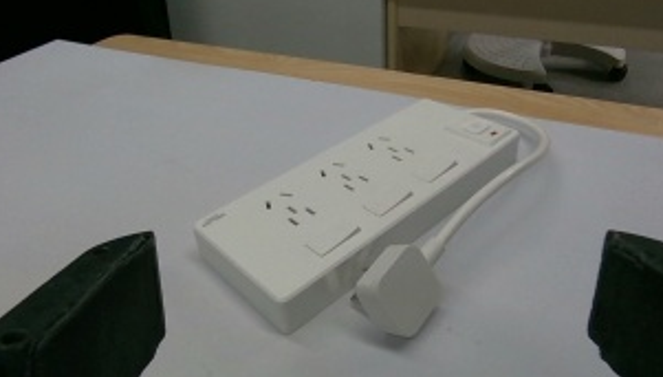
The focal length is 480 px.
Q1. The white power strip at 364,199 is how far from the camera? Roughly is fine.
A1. 11 inches

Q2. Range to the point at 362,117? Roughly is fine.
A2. 16 inches

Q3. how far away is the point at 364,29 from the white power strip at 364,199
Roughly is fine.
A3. 53 inches

